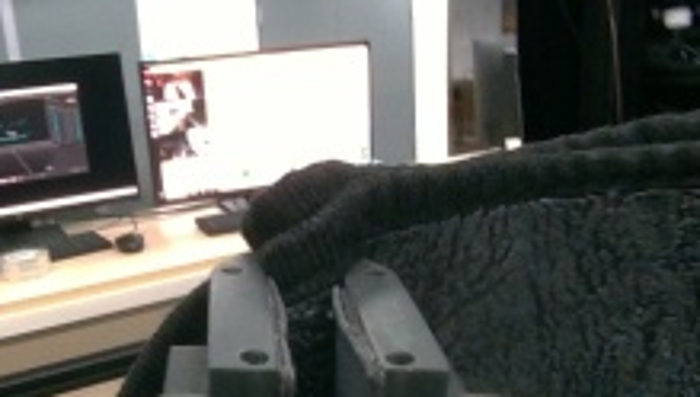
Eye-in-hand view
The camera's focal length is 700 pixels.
Can you tell me whether the surface at (404, 120) or the surface at (596, 347) is closer to the camera?

the surface at (596, 347)

I'd like to know the distance between the surface at (596, 347) and the surface at (404, 120). Use meters.

approximately 2.69 metres

Please tell me the depth of the surface at (621, 264) as seen from the camera. Use meters.

approximately 0.14 metres

Depth to the surface at (426, 4), please. Use meters.

approximately 2.78 metres

Give me the depth of the surface at (596, 62). Use meters.

approximately 1.48 metres

